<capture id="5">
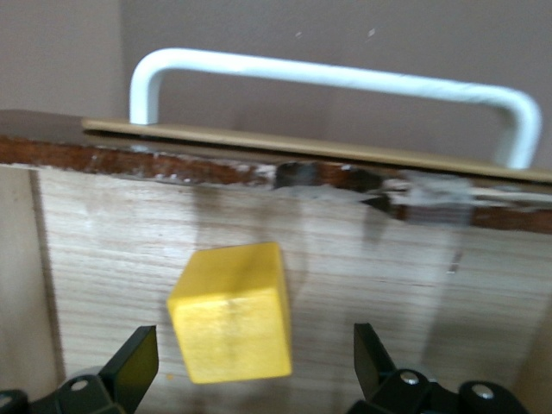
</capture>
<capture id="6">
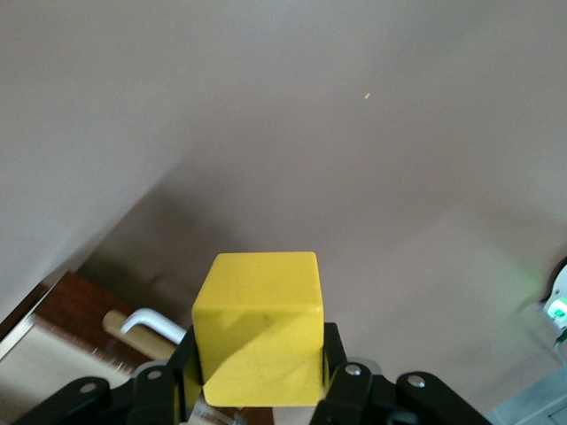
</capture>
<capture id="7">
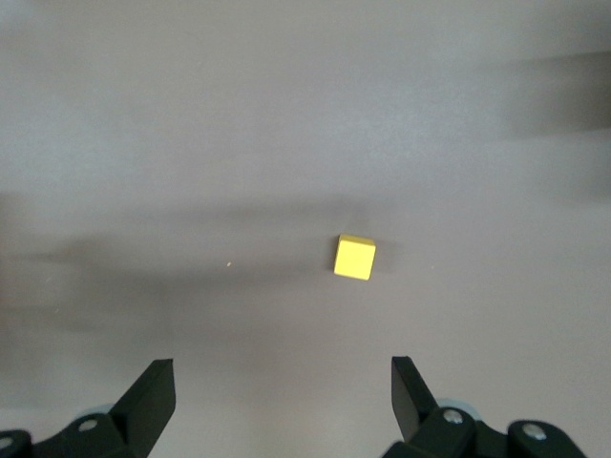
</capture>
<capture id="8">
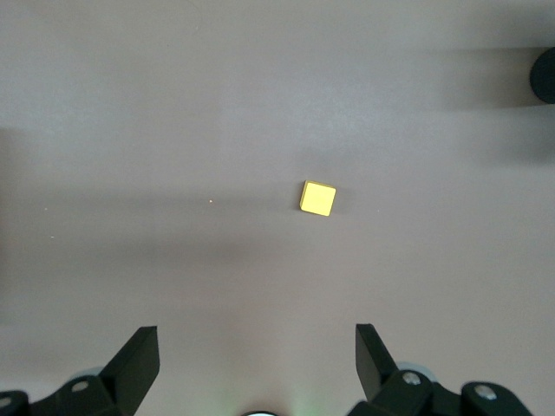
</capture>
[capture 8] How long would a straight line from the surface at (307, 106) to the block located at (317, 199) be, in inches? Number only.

6.7

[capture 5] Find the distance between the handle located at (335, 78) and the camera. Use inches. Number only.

5.1

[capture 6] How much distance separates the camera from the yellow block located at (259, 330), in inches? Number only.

5.1

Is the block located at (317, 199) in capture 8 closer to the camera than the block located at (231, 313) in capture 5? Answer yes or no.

No

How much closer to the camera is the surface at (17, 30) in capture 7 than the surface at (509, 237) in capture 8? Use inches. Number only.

3.3

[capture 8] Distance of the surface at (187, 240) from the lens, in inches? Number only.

25.2

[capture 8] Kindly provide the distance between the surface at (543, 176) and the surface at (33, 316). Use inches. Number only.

40.3

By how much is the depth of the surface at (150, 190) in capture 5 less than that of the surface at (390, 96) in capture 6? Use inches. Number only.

10.2

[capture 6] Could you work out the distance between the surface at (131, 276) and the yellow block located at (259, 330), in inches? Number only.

17.3

